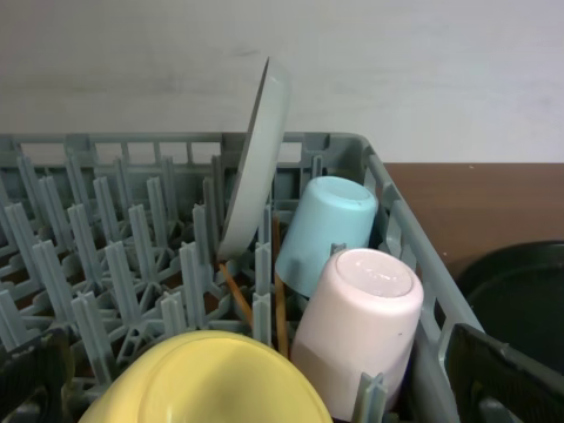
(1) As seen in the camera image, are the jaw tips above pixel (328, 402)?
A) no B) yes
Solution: B)
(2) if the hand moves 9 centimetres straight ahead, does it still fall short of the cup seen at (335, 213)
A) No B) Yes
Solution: B)
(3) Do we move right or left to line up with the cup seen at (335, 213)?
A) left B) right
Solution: B)
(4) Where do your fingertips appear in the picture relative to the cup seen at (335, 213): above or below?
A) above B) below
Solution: B)
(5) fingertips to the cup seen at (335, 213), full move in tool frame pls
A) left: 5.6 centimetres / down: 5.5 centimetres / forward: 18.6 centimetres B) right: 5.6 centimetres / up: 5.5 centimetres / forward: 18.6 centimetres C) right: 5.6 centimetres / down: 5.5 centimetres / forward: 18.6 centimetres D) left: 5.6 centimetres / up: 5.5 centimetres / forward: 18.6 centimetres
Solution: C)
